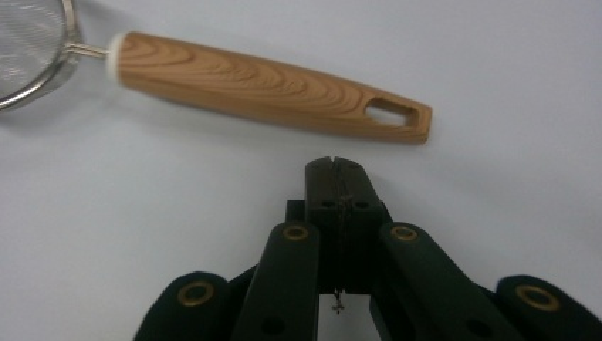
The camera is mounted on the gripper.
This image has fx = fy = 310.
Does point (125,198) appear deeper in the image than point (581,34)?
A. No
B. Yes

A.

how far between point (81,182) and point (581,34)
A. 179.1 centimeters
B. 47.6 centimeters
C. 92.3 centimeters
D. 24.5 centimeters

D.

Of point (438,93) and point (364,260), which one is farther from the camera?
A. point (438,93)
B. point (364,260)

A.

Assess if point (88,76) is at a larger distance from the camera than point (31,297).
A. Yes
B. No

A.

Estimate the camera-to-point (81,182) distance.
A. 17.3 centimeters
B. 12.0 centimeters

B.

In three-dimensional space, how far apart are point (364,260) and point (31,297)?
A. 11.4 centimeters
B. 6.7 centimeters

A.

